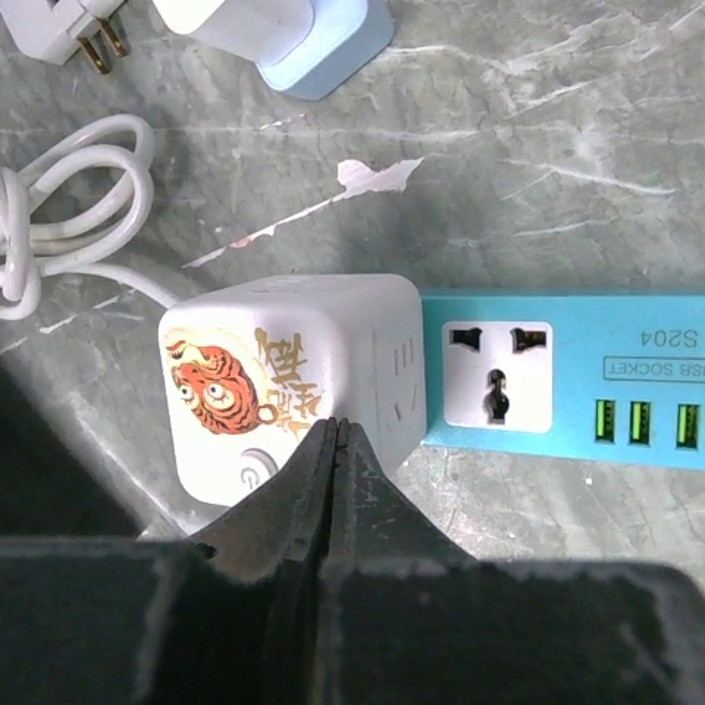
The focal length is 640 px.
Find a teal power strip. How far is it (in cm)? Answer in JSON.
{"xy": [664, 367], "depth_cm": 17.5}
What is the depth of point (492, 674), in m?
0.03
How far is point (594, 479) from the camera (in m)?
0.22
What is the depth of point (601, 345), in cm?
18.1
